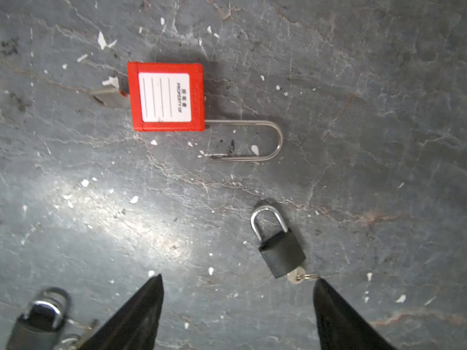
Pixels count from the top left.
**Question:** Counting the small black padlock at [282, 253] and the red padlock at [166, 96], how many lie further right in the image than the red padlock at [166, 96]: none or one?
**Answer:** one

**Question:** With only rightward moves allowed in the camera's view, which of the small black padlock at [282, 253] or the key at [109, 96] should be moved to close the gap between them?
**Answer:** the key

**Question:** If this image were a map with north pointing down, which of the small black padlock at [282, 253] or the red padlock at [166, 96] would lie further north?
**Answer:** the small black padlock

